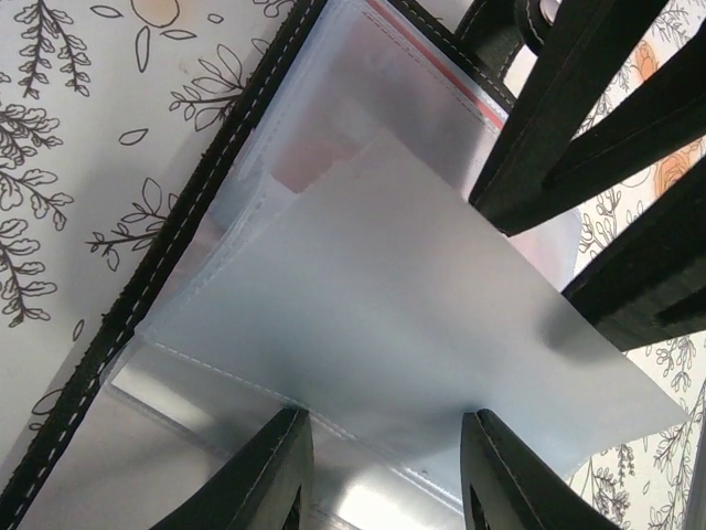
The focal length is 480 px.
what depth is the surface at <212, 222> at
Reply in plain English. I'd say 10.0 centimetres.
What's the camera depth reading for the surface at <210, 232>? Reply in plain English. It's roughly 9.9 centimetres from the lens.
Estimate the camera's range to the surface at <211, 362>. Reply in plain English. 9.2 centimetres.
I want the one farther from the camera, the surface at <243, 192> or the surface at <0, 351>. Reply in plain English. The surface at <243, 192>, by depth.
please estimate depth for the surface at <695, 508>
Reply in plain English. 19.3 centimetres or so.
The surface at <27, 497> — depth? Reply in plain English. Looks like 8.1 centimetres.
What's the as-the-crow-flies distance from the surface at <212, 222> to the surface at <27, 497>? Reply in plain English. Straight line: 5.6 centimetres.
